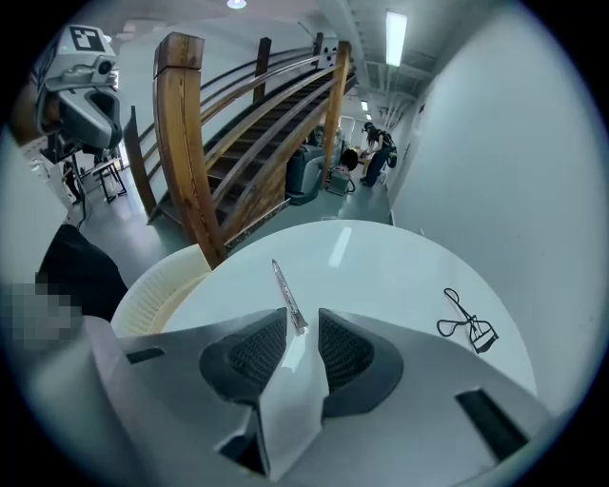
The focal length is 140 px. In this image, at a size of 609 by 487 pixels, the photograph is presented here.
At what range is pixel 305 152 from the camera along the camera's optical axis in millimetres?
1460

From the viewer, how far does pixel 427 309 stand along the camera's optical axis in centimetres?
13.8

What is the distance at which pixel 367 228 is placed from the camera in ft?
0.83

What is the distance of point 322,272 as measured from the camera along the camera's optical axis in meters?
0.17

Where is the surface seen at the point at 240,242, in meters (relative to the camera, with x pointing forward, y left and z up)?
(1.225, 0.580, -0.010)

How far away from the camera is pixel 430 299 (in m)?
0.15

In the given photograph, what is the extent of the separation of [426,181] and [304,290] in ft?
5.31

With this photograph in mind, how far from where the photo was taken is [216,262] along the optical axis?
836 millimetres

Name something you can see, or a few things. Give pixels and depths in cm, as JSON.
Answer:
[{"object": "thin metal nail file", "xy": [284, 291], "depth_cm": 14.4}]

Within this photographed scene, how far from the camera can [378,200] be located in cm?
252.3

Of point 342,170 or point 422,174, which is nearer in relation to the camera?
point 422,174

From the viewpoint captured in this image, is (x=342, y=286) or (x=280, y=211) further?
(x=280, y=211)

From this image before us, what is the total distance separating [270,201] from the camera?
1.46 m

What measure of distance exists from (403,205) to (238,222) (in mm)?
1874

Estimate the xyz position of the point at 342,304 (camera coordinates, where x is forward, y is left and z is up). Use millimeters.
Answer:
(140, -39, -67)

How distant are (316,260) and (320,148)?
1955 mm

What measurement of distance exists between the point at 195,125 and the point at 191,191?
285 millimetres
